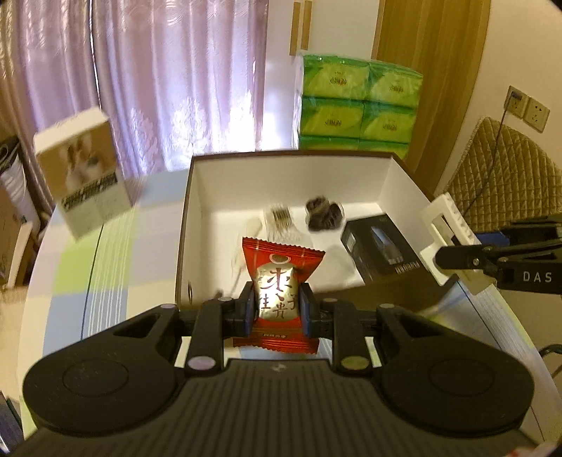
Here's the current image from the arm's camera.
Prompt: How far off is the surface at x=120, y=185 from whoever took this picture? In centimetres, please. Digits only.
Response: 40

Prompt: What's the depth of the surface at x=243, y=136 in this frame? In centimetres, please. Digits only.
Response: 139

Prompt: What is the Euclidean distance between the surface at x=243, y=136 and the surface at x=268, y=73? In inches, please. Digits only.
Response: 15

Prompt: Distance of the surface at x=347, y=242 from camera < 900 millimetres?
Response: yes

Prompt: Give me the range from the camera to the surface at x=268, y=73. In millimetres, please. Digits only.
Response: 1136

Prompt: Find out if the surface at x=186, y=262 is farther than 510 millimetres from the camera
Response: no

